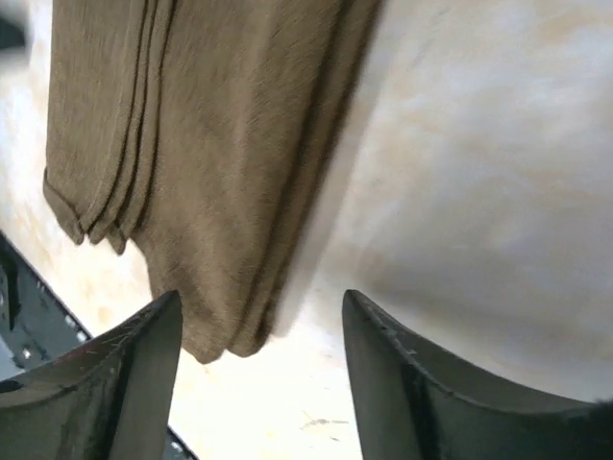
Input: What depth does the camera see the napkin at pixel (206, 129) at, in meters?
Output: Roughly 0.169 m
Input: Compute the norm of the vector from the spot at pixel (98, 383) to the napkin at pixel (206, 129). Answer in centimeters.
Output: Roughly 11.6 cm
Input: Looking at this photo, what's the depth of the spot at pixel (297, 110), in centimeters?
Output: Roughly 13.3 cm
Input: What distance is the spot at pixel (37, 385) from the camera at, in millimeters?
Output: Roughly 69 mm
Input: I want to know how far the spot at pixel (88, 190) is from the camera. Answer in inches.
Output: Roughly 8.8 in
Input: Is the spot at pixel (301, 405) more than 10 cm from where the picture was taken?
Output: Yes
